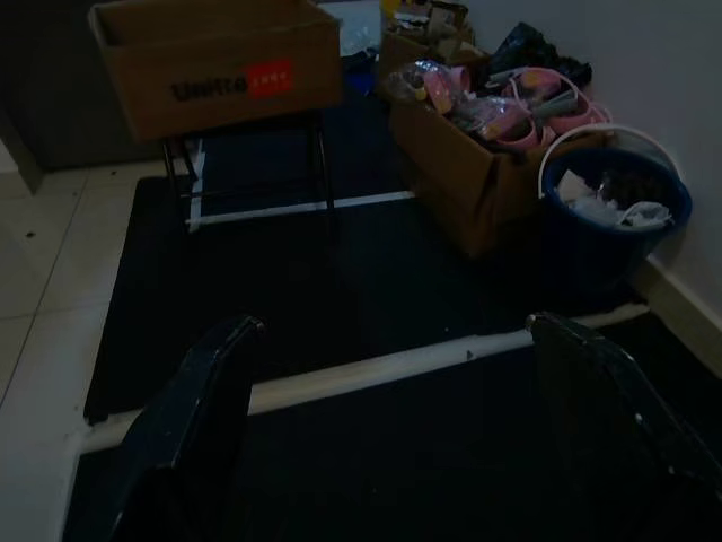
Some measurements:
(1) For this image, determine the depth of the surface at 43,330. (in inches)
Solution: 41.2 inches from the camera.
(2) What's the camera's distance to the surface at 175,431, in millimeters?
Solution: The camera is 68 millimeters from the surface at 175,431.
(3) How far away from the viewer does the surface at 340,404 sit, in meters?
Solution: 0.887 meters from the camera.
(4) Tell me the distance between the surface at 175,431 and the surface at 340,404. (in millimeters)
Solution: Around 852 millimeters.
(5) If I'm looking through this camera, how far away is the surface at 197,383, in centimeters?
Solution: That's 7.6 centimeters.
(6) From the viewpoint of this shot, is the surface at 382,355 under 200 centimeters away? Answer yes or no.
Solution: yes
